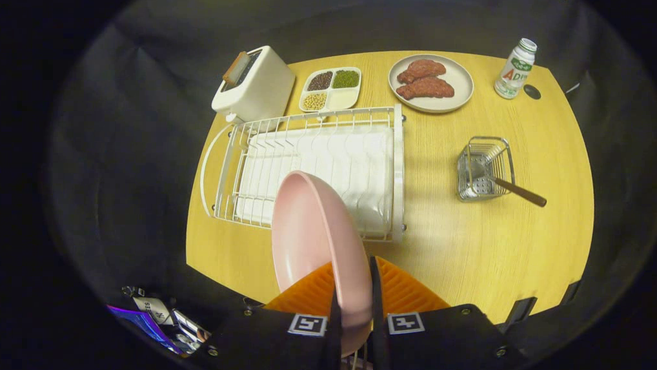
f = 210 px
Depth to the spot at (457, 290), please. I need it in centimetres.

29.6

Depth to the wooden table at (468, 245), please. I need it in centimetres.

31.2

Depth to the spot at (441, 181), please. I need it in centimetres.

36.2

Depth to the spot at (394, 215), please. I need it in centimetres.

27.9

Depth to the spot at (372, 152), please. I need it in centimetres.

40.7

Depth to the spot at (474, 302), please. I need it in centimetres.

27.4

